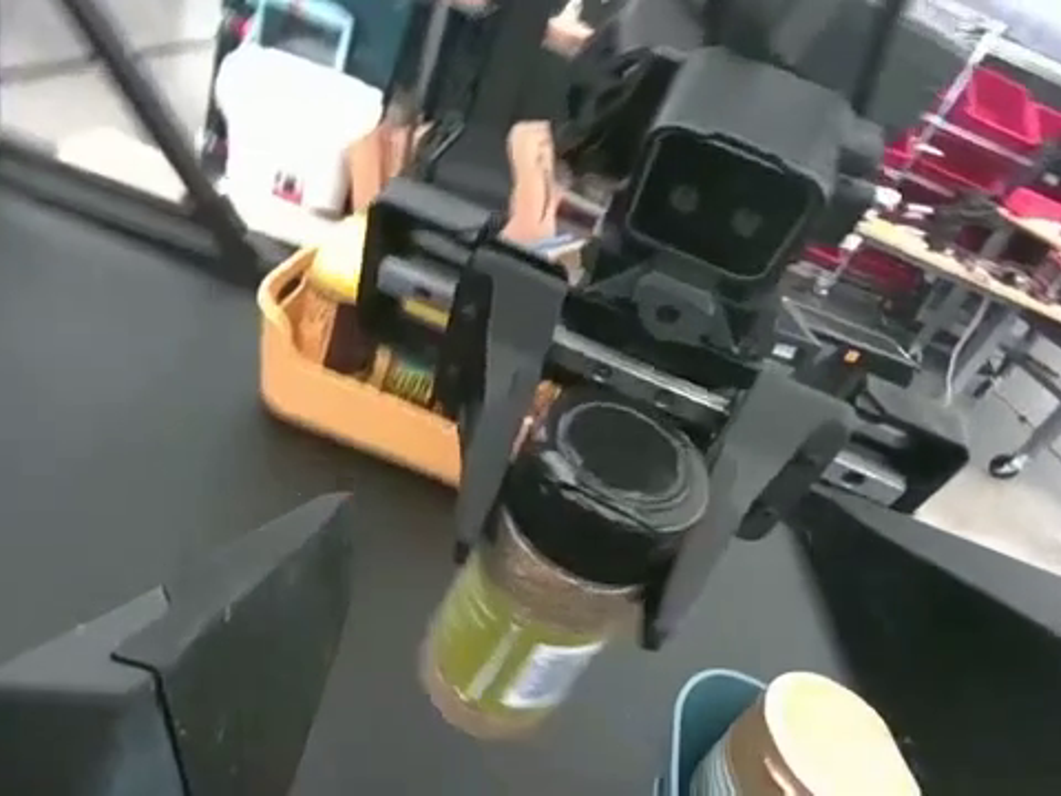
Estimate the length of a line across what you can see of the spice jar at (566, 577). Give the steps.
Physical span: about 3.7 cm
Edges: (493, 530), (628, 618)
Span in the image = sqrt((628 - 493)^2 + (618 - 530)^2) = 161 px
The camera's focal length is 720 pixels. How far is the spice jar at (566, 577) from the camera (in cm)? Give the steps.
Distance = focal length * physical span / span in the image = 720 * 3.7 / 161 = 16.5 cm
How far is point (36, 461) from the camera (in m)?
0.36
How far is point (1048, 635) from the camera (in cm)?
6.5
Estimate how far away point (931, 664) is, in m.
0.08
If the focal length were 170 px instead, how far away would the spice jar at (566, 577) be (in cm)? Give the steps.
Distance = focal length * physical span / span in the image = 170 * 3.7 / 161 = 3.9 cm
